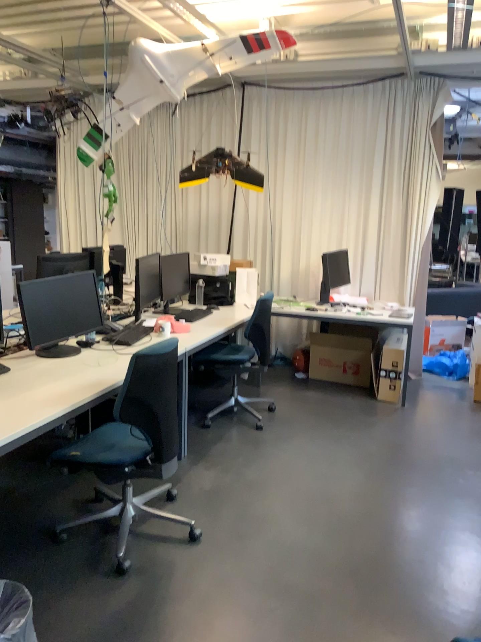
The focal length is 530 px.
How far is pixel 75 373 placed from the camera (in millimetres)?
2668

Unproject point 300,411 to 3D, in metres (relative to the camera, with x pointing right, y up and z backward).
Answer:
(0.48, -0.74, -4.30)

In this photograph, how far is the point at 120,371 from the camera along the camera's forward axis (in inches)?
107

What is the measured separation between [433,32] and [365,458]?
10.9ft

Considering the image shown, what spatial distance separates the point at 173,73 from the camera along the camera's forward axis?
382 cm

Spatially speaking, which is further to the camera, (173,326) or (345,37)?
(345,37)

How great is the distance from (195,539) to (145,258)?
6.31ft

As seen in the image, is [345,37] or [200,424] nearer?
[200,424]

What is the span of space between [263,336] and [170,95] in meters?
1.99

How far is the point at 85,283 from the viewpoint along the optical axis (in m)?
3.11

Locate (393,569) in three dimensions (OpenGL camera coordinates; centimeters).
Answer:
(68, -112, -238)

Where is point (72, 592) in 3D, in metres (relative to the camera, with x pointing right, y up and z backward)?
(-0.69, -1.11, -2.18)

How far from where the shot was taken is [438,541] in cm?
260

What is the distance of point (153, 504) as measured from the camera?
2773 millimetres

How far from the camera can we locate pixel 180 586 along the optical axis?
223 centimetres

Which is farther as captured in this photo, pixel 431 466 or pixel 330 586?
pixel 431 466

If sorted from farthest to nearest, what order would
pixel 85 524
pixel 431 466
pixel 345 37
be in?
pixel 345 37 > pixel 431 466 > pixel 85 524

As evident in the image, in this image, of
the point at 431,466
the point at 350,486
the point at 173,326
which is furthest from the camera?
the point at 173,326

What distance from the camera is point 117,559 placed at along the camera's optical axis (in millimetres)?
2328

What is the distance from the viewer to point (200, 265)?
16.1 ft

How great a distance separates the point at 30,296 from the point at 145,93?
187 centimetres

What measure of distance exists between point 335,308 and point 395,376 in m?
0.77

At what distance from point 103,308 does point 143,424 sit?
1.33m
